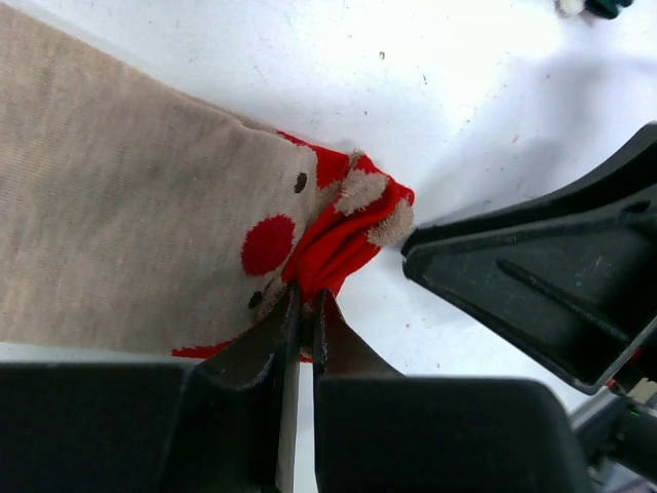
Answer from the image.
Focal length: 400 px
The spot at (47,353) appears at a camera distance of 12 centimetres.
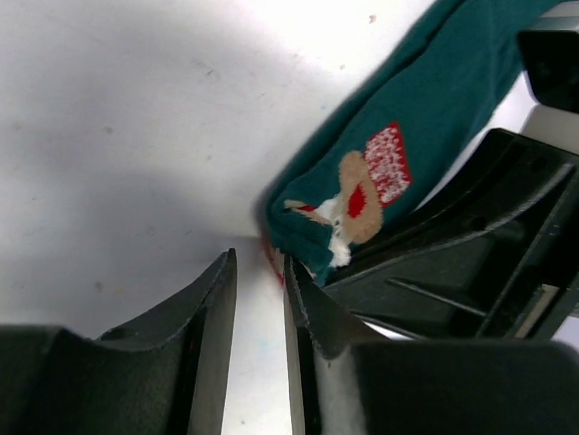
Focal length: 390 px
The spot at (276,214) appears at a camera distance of 16 centimetres.
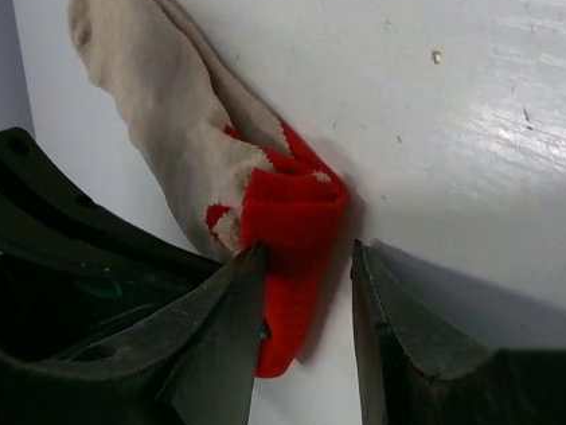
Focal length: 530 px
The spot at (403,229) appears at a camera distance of 13 centimetres.
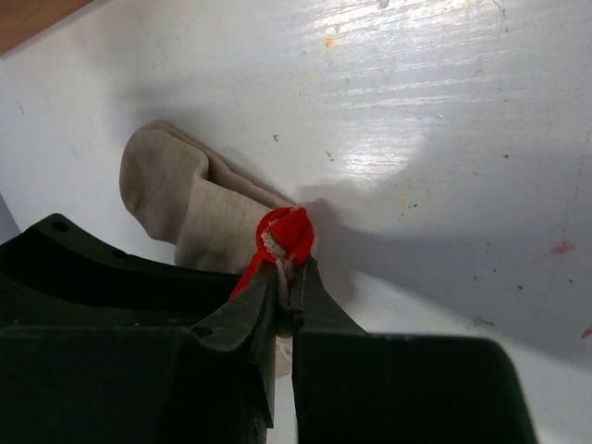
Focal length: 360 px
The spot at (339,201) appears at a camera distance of 14 centimetres.
